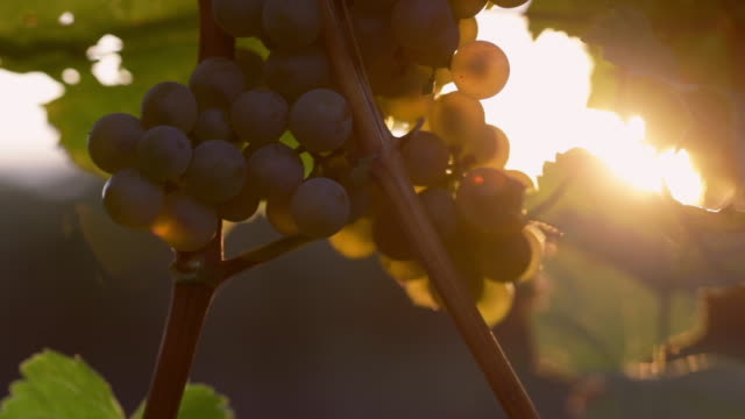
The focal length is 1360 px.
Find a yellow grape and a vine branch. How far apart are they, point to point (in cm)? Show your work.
Yellow grape: at (480, 69), depth ≈ 28.4 cm
Vine branch: at (261, 255), depth ≈ 26.7 cm
Gap in the image plane ≈ 5.8 cm
Depth gap = 28.4 − 26.7 = 1.7 cm
Distance = √(gap in the image plane² + depth gap²) = √(5.8² + 1.7²) = 6.0 cm
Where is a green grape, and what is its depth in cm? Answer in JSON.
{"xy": [490, 200], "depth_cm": 28.2}
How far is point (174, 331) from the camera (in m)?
0.270
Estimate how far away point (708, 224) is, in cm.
29.8
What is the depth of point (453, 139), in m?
0.295
